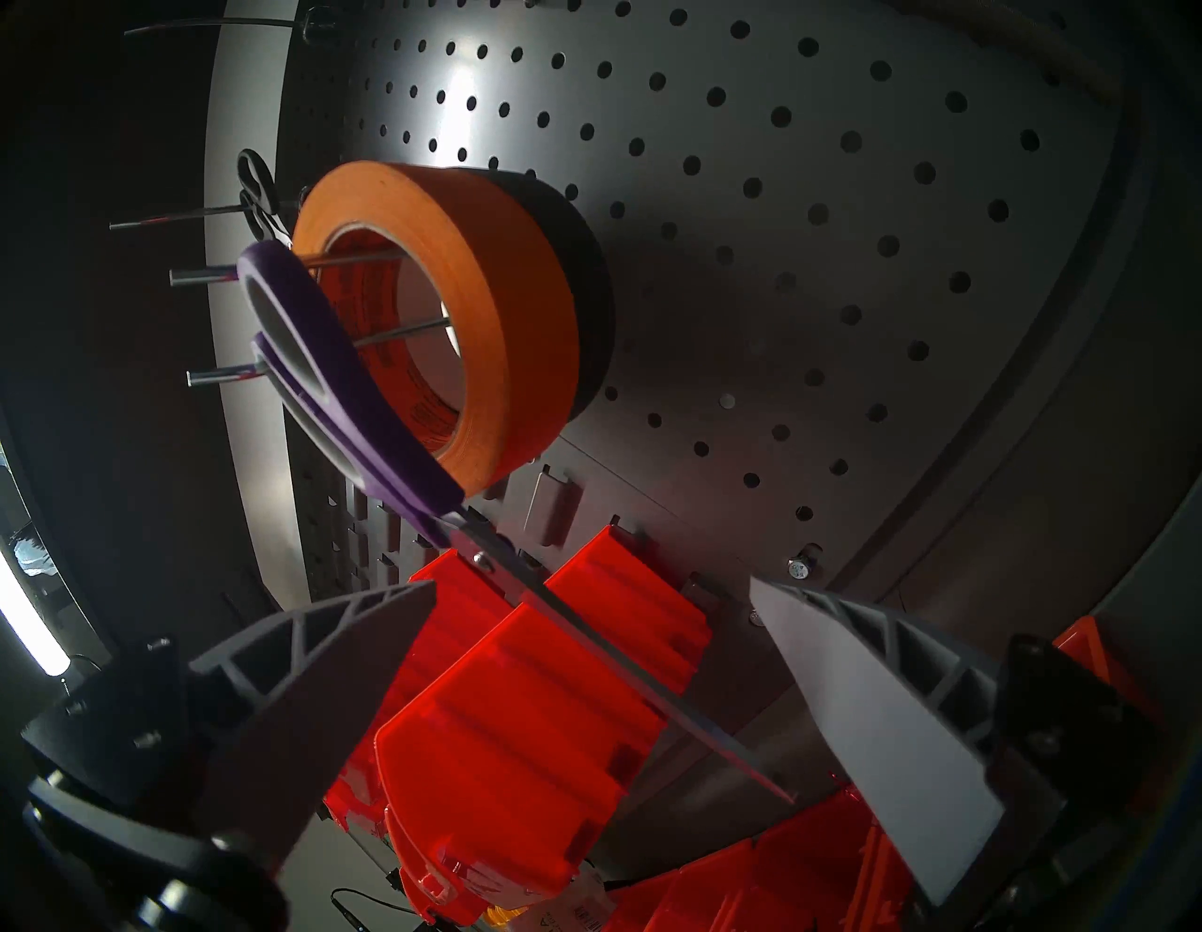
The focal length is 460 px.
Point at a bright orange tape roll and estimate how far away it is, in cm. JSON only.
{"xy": [486, 257], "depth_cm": 12.1}
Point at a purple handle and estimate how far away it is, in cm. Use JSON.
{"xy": [285, 283], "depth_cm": 9.5}
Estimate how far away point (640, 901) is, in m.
0.318
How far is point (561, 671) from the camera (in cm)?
17.2
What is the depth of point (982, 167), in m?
0.110
